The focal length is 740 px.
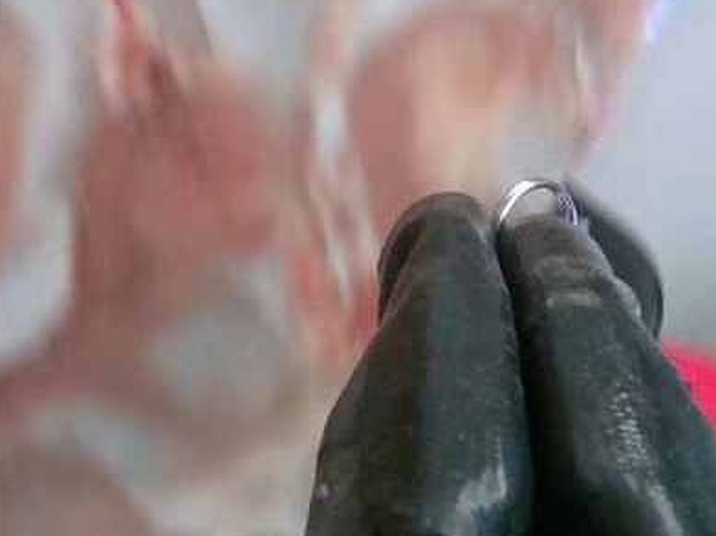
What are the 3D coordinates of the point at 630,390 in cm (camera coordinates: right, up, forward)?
(2.1, -1.0, 5.8)

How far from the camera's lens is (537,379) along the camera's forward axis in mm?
62

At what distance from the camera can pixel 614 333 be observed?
0.204 feet

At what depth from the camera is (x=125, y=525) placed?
0.196m

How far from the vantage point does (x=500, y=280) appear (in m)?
0.074

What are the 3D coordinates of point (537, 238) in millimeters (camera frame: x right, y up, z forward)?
(20, 3, 82)

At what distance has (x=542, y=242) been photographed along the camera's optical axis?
0.080 m

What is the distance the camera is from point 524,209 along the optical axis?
0.312ft

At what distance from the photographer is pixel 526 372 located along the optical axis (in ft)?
0.209

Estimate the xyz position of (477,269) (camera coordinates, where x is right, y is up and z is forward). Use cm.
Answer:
(1.1, 0.0, 7.1)

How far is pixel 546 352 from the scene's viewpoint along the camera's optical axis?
63 mm

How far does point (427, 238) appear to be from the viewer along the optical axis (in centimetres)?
7.7
